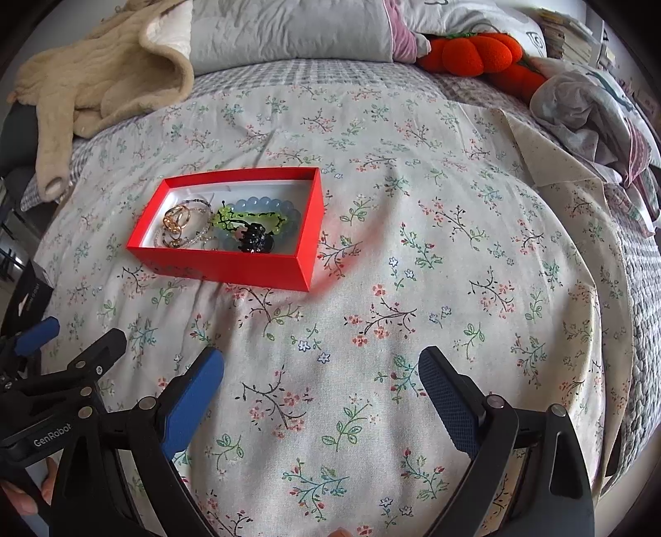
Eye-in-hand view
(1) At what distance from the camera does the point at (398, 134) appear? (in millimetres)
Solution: Approx. 350 mm
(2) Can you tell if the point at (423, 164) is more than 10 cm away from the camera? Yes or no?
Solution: Yes
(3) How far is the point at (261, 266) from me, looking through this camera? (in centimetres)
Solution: Approx. 18.2 cm
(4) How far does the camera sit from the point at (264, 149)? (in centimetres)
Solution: Approx. 32.2 cm
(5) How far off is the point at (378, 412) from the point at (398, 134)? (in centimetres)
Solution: Approx. 38.8 cm
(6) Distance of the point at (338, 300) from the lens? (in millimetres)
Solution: Approx. 205 mm
